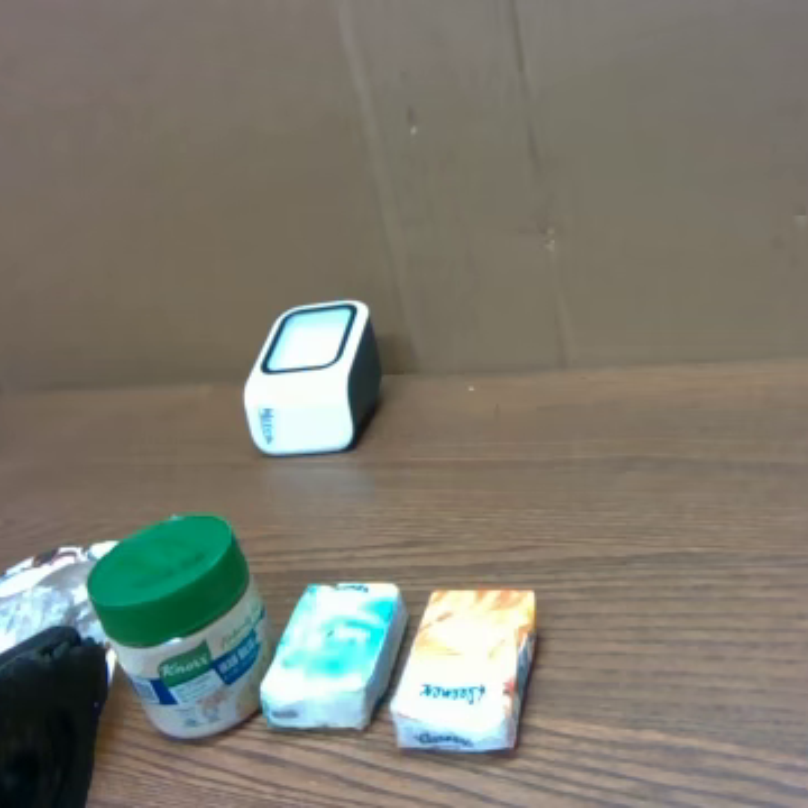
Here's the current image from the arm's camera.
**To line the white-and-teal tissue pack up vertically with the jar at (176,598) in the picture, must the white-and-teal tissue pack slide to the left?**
yes

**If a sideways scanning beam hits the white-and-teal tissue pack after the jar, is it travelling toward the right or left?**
right

